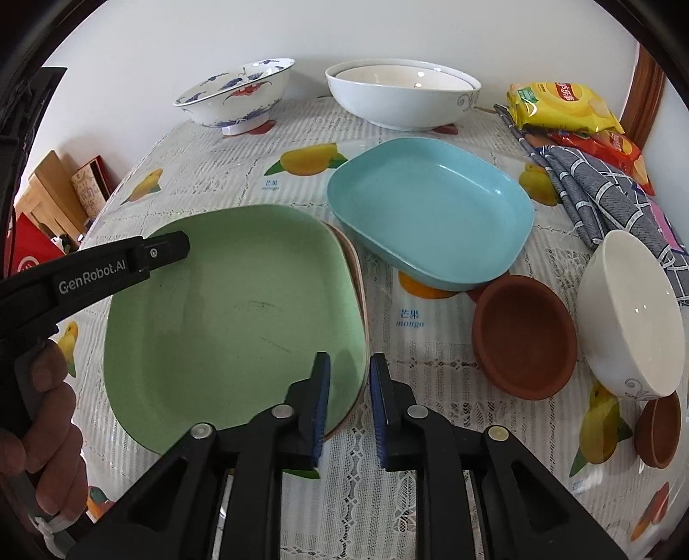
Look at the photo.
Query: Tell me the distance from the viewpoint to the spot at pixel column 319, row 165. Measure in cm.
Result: 23.3 centimetres
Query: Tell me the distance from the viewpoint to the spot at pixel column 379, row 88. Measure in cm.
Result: 20.3 centimetres
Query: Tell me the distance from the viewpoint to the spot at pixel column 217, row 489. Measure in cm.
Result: 4.8 centimetres
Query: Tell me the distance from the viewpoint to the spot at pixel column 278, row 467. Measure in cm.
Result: 5.5 centimetres
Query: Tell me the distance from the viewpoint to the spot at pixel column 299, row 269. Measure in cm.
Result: 15.4 centimetres
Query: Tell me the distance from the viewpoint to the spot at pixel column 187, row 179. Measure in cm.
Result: 25.6 centimetres
